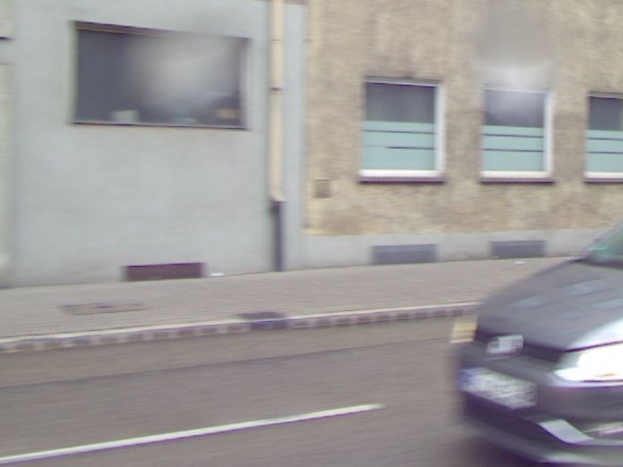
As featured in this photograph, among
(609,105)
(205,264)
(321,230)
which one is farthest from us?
(609,105)

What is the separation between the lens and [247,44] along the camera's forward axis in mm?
12216

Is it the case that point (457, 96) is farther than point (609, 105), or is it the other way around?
point (609, 105)

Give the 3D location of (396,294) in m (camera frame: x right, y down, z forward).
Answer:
(1.01, 0.68, 10.52)

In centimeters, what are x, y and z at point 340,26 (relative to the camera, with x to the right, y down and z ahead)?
(43, -293, 1288)

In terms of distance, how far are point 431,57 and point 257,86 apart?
2.97 meters

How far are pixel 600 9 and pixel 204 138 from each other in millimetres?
7628

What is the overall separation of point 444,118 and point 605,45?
12.0 feet

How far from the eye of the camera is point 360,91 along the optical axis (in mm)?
13270

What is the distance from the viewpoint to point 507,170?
1452 cm

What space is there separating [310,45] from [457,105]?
2704mm

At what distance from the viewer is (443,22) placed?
13.7 metres

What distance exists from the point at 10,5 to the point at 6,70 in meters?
0.75

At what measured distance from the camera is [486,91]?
14.2 meters

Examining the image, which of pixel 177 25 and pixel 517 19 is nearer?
pixel 177 25

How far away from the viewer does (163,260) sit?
11874 millimetres

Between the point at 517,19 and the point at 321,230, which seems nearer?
the point at 321,230

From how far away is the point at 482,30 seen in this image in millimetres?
13985

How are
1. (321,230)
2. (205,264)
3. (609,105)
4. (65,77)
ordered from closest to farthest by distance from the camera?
(65,77)
(205,264)
(321,230)
(609,105)

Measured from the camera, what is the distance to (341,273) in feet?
39.4

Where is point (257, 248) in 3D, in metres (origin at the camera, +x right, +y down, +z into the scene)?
(-0.74, 0.19, 12.57)

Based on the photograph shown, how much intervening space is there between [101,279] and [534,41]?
794cm

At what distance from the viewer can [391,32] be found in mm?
13221
